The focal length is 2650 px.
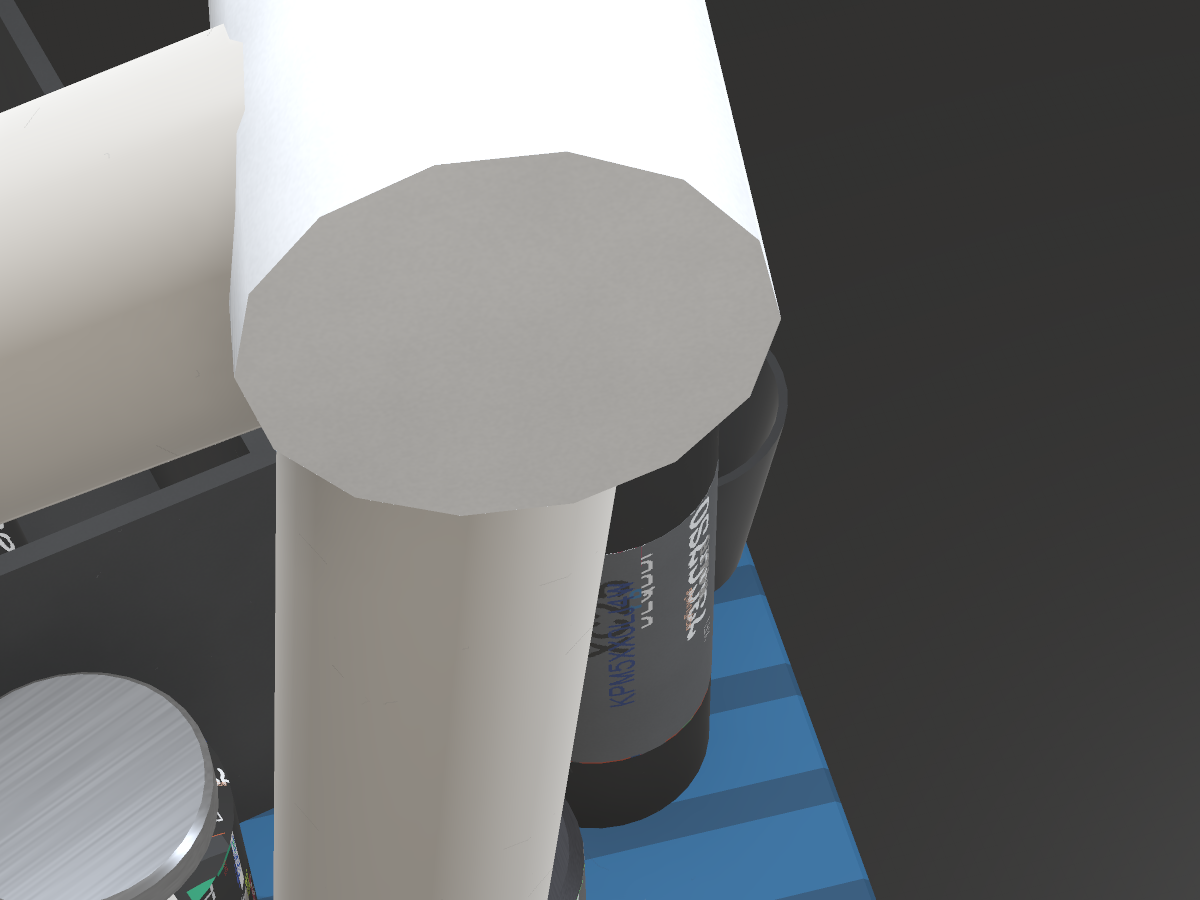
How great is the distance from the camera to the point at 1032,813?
194.7 centimetres

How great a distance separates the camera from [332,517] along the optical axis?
0.386 meters

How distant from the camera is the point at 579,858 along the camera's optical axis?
72.9 centimetres

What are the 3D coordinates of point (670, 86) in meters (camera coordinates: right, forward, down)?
(0.009, 0.323, -0.044)

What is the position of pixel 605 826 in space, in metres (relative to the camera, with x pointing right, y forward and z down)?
(0.002, 0.857, 0.122)

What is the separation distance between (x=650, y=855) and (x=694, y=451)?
7.08 inches

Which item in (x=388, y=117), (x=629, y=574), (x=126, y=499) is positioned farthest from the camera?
(x=126, y=499)

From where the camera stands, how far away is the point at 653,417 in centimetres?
34.6

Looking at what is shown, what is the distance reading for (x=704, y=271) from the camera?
12.79 inches

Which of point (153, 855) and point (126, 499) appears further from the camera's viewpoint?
point (126, 499)

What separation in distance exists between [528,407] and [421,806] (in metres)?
0.116

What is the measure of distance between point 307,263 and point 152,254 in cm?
3.0

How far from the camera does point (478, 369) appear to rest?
33.3 cm

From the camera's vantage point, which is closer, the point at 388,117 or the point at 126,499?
the point at 388,117

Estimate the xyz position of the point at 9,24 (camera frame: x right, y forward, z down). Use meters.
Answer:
(-0.189, 0.849, -0.136)

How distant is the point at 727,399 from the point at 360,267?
0.056 metres

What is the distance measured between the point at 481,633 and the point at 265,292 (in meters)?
0.097

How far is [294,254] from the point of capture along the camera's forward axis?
12.30 inches

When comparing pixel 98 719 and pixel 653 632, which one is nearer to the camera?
pixel 98 719

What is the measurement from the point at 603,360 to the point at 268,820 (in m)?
0.553

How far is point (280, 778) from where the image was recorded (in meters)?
0.465

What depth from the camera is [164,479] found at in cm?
92.2

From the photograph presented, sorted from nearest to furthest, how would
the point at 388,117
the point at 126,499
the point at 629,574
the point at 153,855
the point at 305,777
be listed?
the point at 388,117 → the point at 305,777 → the point at 153,855 → the point at 629,574 → the point at 126,499
